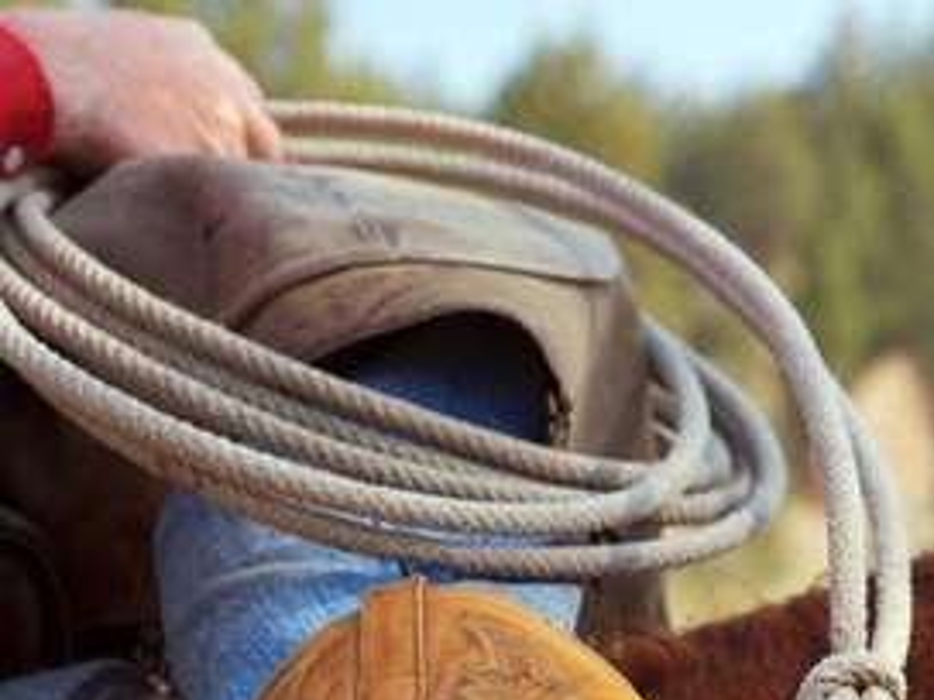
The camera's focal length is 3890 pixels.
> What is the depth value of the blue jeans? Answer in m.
Approximately 1.2 m.
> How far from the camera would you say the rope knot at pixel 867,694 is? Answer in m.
Approximately 1.1 m.
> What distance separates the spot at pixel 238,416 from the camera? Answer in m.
Approximately 1.2 m.
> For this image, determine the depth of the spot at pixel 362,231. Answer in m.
Approximately 1.2 m.
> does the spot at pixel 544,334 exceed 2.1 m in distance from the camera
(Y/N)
N.
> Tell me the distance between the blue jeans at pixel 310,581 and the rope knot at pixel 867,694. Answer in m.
Approximately 0.2 m.
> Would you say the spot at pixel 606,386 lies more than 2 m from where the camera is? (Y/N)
N.
